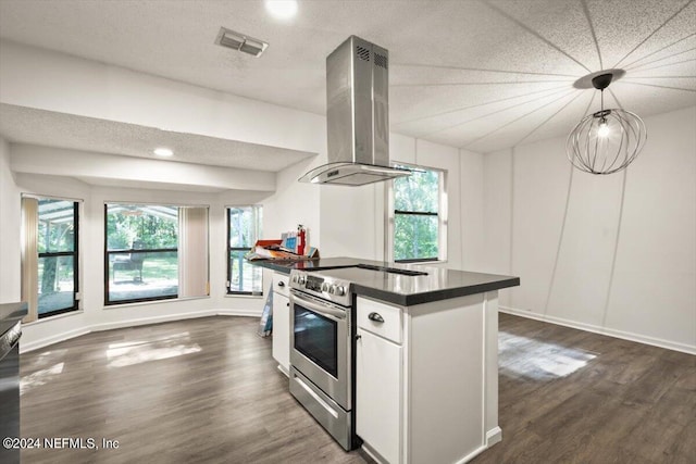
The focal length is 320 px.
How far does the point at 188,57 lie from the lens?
7.99ft

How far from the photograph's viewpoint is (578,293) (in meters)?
4.31

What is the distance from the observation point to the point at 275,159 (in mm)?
3832

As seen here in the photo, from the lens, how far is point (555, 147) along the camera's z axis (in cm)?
450

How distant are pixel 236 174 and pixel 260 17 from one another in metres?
2.66

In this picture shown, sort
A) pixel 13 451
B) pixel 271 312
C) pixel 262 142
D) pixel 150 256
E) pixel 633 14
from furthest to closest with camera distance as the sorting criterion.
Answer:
pixel 150 256, pixel 271 312, pixel 262 142, pixel 633 14, pixel 13 451

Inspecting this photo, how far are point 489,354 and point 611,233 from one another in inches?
130

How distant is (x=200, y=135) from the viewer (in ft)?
9.64

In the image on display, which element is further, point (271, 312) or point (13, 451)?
point (271, 312)

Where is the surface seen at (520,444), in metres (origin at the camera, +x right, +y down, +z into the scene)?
(1.06, 1.31, 1.96)

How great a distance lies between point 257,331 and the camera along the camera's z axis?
4109 mm

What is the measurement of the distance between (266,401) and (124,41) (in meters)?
2.82

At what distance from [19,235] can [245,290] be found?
265 centimetres

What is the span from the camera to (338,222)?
372 cm

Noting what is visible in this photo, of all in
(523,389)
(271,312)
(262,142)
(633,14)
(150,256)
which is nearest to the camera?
(633,14)

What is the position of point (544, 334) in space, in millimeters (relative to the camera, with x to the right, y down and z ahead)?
(2473, 1288, 4020)

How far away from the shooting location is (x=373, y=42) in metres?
2.28

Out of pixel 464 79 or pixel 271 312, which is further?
pixel 271 312

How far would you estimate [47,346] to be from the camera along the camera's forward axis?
3.62m

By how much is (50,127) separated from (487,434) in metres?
4.04

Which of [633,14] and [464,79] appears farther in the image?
[464,79]

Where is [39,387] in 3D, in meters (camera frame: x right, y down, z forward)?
(-2.56, 1.29, 2.65)

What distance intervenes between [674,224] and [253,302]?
17.7ft
